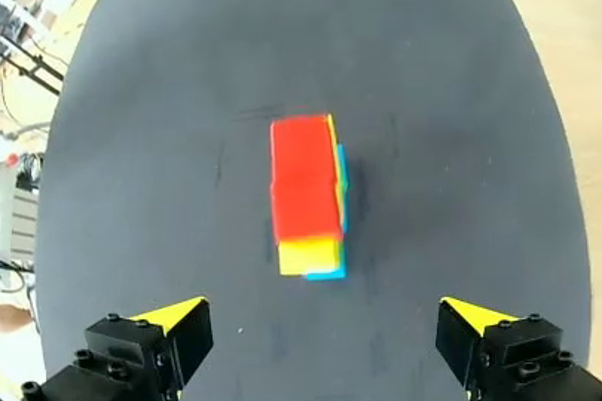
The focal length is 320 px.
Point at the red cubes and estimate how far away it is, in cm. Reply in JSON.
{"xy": [301, 177], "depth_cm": 14.9}
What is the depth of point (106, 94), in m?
0.33
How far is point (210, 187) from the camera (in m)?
0.28
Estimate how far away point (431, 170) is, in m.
0.26
